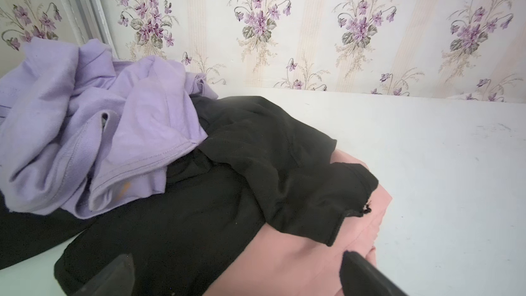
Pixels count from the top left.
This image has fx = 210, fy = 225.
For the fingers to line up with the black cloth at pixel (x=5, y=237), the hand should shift 22 cm to the left.
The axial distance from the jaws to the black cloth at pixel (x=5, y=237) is 8 cm.
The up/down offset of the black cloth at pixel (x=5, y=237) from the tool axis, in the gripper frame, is 7 cm down.
